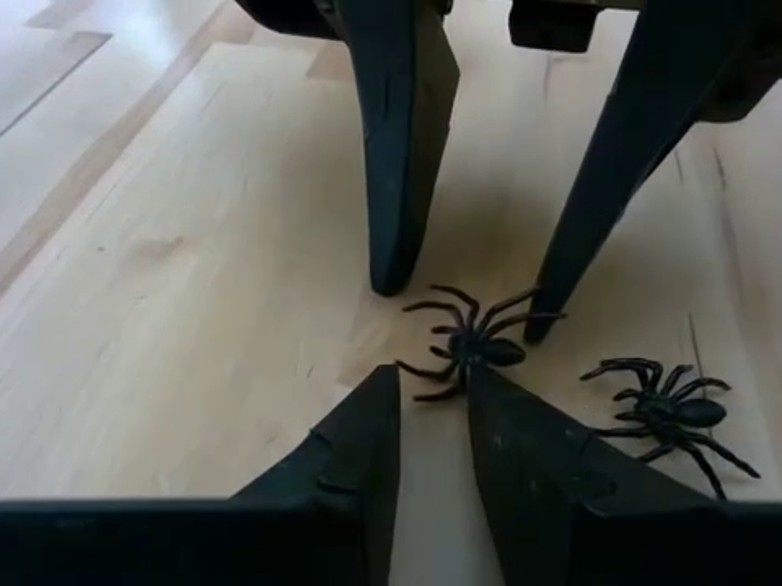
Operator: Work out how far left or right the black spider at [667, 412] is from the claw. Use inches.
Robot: Something like 1.8 inches to the right.
